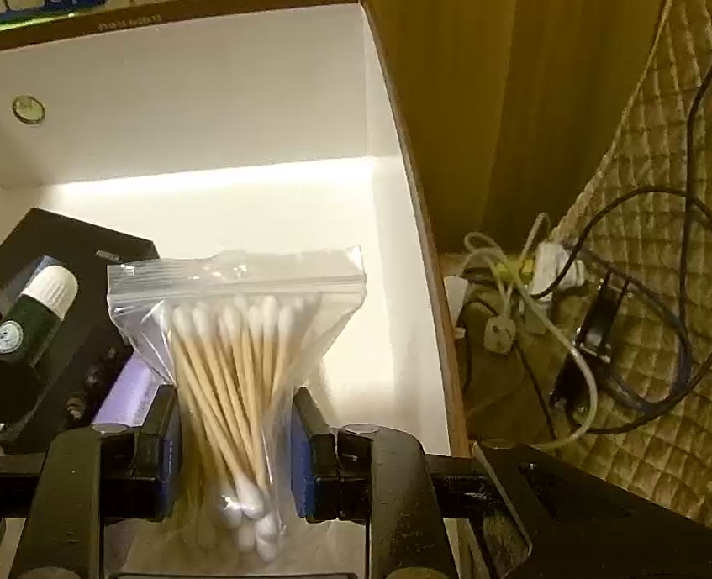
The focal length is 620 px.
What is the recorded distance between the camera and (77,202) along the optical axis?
360 mm

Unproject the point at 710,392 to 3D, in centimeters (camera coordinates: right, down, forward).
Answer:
(34.4, 10.0, 52.9)

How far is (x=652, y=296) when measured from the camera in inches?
24.79

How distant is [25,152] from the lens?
1.132 ft

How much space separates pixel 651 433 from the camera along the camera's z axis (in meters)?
0.614

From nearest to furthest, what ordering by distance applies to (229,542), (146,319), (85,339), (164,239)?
(229,542) → (146,319) → (85,339) → (164,239)

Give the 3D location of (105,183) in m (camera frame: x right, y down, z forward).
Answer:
(-0.156, -0.067, 0.370)

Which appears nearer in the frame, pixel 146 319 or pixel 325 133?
pixel 146 319

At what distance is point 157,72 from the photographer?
314 mm

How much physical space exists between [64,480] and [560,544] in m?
0.063

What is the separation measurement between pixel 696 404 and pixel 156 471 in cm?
60.4

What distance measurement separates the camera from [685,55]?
51.7 centimetres

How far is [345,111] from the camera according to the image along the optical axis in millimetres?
348

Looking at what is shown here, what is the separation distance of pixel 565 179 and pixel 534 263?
17.8cm

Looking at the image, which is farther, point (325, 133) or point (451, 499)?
point (325, 133)

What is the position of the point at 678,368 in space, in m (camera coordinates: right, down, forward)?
(0.340, 0.084, 0.591)

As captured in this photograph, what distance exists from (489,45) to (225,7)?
0.437 meters

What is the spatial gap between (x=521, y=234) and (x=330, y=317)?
2.570 feet

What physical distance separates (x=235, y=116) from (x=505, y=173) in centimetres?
53.4

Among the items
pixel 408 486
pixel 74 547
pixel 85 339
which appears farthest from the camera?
pixel 85 339

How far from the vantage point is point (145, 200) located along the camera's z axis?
1.181 ft

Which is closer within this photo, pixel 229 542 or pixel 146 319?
pixel 229 542

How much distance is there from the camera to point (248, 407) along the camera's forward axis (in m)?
0.135
